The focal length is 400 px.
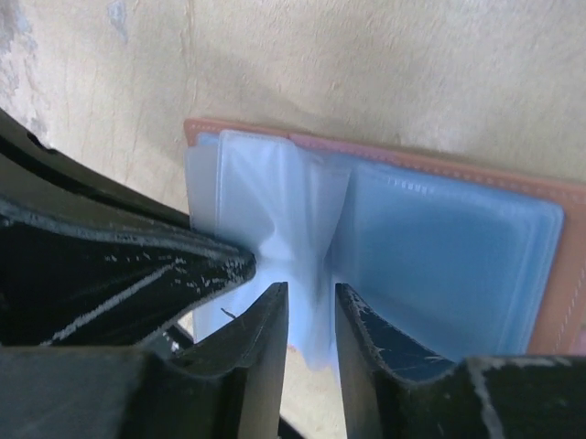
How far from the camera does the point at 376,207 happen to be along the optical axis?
12.9 centimetres

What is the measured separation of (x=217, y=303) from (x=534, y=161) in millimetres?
153

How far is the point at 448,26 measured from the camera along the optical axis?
0.333 feet

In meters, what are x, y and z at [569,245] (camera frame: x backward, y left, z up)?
(-0.101, -0.074, -0.007)

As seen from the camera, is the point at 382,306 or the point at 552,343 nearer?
the point at 552,343

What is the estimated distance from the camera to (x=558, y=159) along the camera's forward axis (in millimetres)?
96

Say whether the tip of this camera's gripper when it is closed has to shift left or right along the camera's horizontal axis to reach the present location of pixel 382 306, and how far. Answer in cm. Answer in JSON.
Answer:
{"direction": "right", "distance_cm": 2.6}

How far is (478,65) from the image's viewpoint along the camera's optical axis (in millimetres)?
100

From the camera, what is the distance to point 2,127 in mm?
106

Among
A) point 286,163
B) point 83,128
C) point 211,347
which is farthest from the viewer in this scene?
point 83,128

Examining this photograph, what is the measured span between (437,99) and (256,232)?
0.263 ft

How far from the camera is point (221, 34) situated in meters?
0.153

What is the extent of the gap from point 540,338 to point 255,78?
13.1 cm

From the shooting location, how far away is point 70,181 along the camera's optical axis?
117 mm

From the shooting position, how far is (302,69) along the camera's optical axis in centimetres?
13.5

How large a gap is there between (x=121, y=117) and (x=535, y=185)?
0.667ft

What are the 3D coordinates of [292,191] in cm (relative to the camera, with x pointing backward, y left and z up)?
(-14.1, 0.0, 1.0)

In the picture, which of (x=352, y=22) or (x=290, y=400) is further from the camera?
(x=290, y=400)

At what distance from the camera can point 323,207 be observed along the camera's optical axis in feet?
0.451

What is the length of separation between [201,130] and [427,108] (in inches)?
4.13

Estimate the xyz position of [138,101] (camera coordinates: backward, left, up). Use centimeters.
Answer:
(-20.5, 7.7, 6.0)

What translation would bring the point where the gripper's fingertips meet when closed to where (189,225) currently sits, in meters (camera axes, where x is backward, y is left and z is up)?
(-0.007, 0.046, 0.026)

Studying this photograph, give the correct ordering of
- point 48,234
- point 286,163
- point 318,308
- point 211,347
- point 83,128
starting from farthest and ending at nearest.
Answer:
1. point 83,128
2. point 318,308
3. point 286,163
4. point 48,234
5. point 211,347

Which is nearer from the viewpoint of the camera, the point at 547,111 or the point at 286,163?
the point at 547,111

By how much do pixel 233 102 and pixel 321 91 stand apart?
0.045 m

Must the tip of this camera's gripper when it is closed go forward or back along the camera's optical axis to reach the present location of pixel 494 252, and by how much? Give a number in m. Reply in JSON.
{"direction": "back", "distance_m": 0.040}

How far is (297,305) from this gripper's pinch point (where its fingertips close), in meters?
0.017
